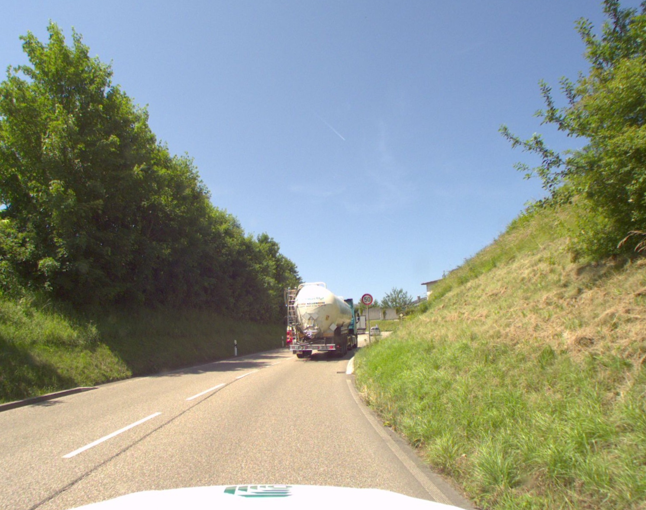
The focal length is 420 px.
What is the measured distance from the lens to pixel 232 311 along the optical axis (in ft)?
122

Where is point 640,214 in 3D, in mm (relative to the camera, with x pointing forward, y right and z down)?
(6841, 4279, -466)

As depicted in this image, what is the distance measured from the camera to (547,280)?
26.8 feet

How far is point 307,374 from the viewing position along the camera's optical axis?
45.9 ft

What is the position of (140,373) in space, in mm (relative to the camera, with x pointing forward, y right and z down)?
(15077, -7208, 4529)

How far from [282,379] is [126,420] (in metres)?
6.68

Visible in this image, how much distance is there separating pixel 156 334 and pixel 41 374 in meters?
9.88

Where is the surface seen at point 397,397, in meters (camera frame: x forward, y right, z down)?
(6.75, 1.14, 2.27)

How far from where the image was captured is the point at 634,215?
6.32m

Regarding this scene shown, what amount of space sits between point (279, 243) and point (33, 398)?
4610 cm

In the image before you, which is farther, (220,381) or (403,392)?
(220,381)

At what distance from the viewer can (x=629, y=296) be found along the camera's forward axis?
5.43m

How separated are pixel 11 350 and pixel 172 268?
50.9 ft

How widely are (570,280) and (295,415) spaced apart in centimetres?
498

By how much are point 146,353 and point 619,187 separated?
16379 mm

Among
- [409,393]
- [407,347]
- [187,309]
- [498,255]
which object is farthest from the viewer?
[187,309]

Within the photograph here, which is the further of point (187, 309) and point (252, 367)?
point (187, 309)

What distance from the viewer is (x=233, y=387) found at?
1069 cm

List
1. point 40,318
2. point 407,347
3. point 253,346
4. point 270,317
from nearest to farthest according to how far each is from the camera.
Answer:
point 407,347 < point 40,318 < point 253,346 < point 270,317

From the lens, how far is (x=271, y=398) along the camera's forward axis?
910cm

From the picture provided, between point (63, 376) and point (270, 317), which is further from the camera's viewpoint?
point (270, 317)

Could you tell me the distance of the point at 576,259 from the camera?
303 inches

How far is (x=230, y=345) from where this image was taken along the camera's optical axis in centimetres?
2835
